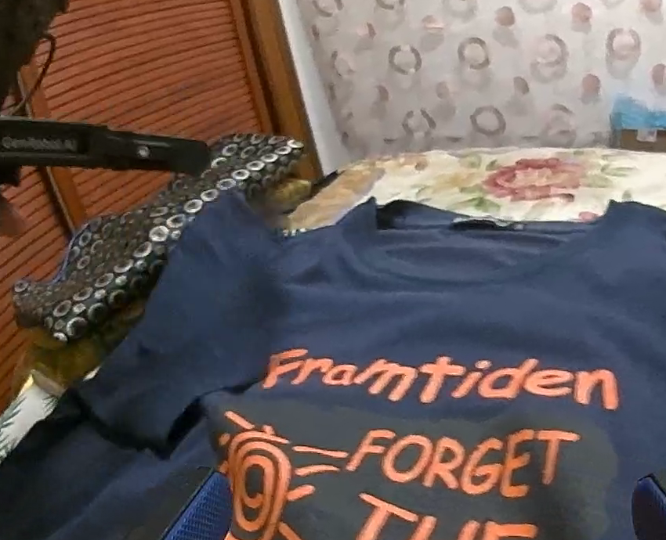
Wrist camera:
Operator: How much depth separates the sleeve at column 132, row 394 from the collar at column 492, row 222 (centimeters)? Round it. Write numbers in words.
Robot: Seven centimetres.
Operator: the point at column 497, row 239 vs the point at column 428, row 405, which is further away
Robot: The point at column 497, row 239.
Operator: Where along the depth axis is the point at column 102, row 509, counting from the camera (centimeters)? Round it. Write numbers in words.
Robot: Twenty centimetres.
